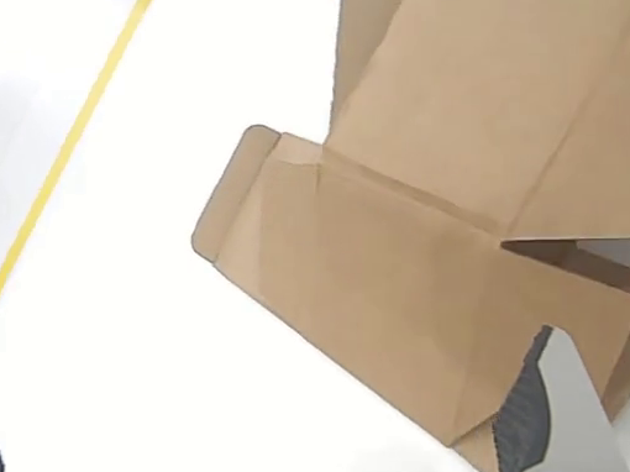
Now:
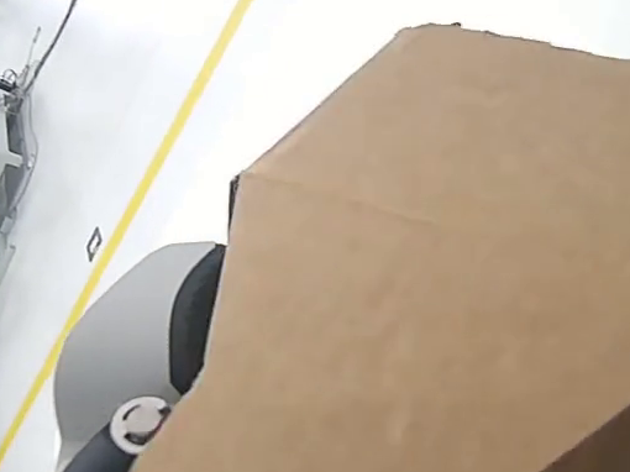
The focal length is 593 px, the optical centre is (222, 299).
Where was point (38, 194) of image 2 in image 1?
out of view
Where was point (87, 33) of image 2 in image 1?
out of view
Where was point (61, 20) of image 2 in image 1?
out of view
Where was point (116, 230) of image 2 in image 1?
out of view
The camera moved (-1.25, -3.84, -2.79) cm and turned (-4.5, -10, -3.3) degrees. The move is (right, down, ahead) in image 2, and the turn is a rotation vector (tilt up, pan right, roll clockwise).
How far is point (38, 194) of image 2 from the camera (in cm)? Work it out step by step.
Same point in image 1: out of view, so can't triangulate
Depth by eye ≈ 343.9 cm
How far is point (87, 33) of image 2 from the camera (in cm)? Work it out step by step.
Same point in image 1: out of view, so can't triangulate
Depth by eye ≈ 332.3 cm
